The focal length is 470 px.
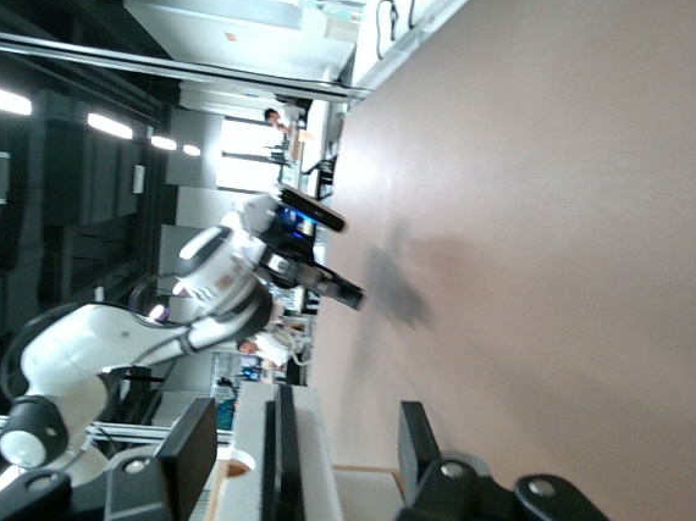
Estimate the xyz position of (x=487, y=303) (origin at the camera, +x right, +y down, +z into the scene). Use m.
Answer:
(0.111, 0.034, 0.379)

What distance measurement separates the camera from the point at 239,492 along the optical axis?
160mm

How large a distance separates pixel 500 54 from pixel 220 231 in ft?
1.129

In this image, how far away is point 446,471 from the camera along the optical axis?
0.371ft

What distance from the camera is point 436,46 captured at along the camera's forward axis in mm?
583

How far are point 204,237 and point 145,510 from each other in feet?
1.549

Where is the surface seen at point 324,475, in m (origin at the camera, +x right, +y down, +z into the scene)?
(-0.008, 0.073, 0.161)

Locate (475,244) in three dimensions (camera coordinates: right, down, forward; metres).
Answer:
(0.111, -0.014, 0.413)

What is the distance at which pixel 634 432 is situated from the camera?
0.717ft

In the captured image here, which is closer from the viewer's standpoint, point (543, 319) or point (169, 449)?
point (169, 449)

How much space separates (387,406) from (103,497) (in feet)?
1.822

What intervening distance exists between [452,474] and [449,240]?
376mm

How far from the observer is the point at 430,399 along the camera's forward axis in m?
0.484

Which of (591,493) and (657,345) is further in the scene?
(591,493)

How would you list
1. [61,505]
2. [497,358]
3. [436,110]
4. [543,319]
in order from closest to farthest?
[61,505] → [543,319] → [497,358] → [436,110]

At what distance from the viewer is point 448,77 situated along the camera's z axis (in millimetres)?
529

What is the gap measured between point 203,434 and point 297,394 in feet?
0.198

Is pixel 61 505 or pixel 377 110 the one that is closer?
pixel 61 505

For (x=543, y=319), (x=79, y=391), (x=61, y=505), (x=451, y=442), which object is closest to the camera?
(x=61, y=505)

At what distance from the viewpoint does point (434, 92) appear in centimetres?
57.5

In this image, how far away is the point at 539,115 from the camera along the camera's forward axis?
32.9 cm

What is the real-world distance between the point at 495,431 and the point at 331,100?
121.6 centimetres

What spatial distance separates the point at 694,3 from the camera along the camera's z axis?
0.208 m
